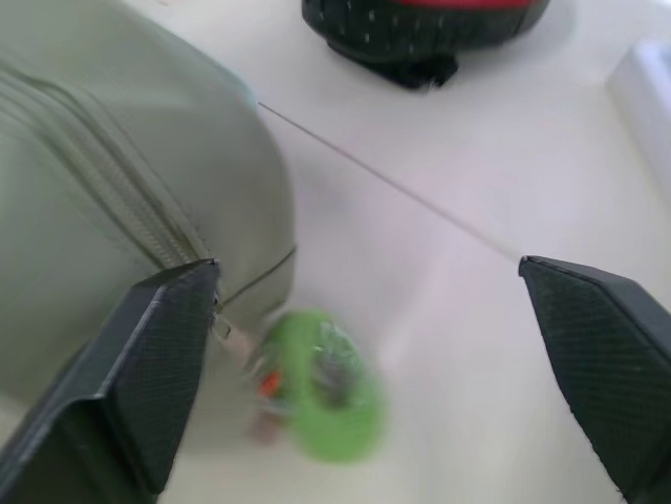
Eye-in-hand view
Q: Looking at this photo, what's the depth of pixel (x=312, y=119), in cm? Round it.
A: About 31cm
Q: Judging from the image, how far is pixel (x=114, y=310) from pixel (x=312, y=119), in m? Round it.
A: About 0.26m
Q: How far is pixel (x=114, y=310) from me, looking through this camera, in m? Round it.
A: About 0.07m
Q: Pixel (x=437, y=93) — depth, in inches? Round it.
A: About 13in
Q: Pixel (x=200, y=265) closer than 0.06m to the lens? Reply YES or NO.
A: NO
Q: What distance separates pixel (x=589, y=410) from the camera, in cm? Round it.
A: About 8cm
